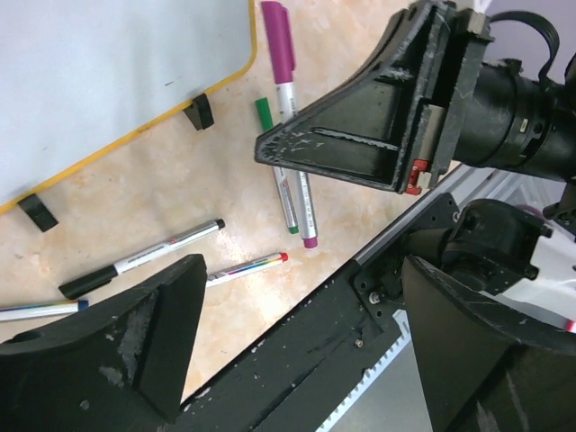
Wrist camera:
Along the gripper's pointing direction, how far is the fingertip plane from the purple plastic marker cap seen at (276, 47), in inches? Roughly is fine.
Roughly 5 inches

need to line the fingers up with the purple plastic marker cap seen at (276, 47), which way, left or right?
Left

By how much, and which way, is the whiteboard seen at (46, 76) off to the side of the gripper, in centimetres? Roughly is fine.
Left 16 centimetres

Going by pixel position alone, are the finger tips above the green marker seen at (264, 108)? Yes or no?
No

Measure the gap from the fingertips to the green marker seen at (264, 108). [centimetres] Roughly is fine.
Roughly 28 centimetres

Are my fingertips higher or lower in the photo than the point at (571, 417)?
Higher

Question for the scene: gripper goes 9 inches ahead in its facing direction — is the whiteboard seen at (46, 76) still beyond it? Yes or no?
No

